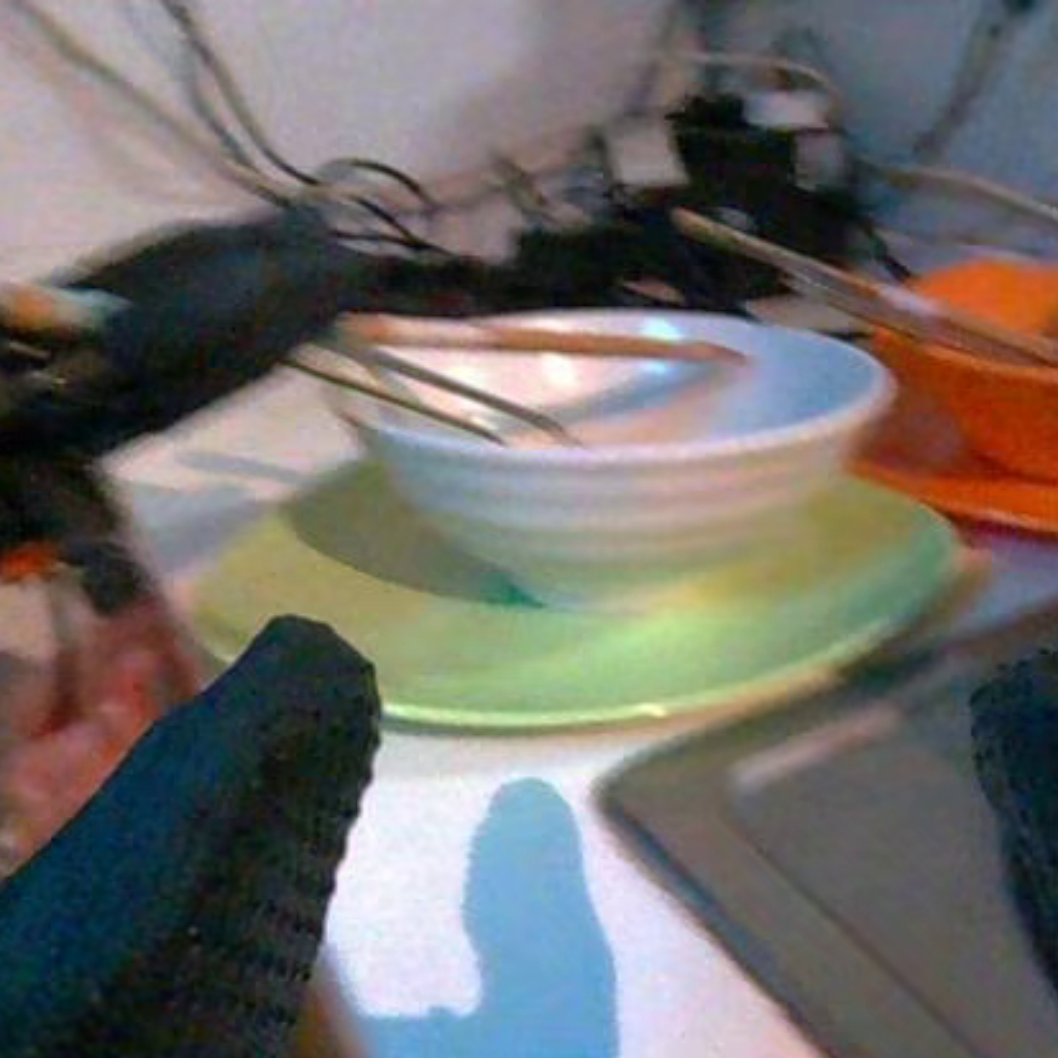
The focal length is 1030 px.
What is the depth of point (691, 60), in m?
0.839
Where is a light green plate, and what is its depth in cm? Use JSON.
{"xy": [466, 652], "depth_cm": 28.0}
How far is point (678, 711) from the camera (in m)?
0.249
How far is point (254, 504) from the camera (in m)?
0.411
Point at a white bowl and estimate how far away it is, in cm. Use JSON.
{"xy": [701, 458], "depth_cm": 24.1}
